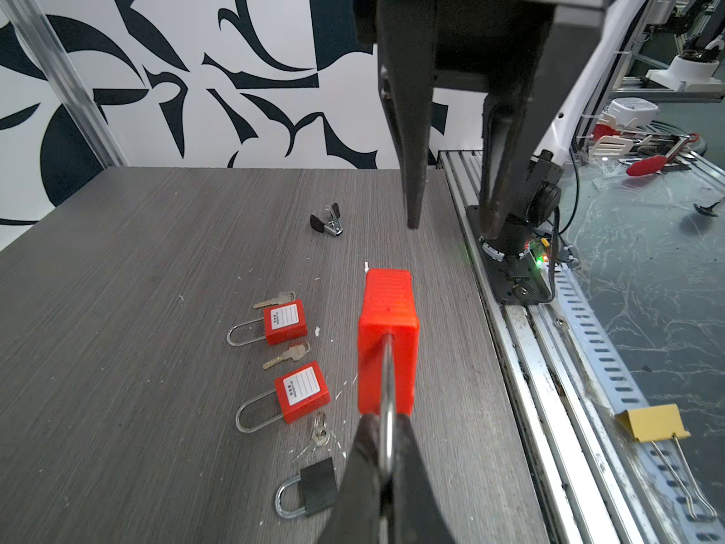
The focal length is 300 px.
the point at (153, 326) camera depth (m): 0.39
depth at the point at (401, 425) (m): 0.09
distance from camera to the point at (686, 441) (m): 0.27
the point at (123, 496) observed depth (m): 0.28
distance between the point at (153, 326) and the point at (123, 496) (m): 0.17
